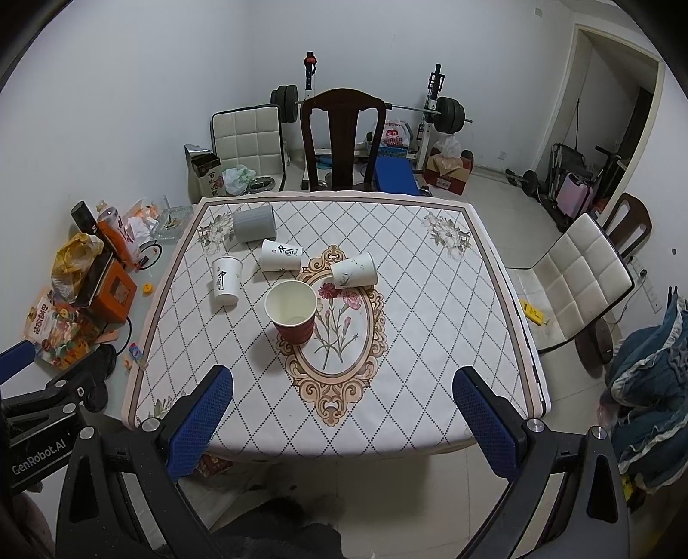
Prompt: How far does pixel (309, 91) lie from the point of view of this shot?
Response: That's 164.9cm.

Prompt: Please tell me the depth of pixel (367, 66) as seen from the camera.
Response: The camera is 163.8cm from pixel (367, 66).

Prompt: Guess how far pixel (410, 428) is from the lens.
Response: It's about 42.4cm away.

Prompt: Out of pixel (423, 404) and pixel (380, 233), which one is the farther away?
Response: Looks like pixel (380, 233).

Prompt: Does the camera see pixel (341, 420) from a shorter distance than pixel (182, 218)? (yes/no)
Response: Yes.

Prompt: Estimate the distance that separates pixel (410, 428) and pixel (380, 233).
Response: roughly 49.8cm

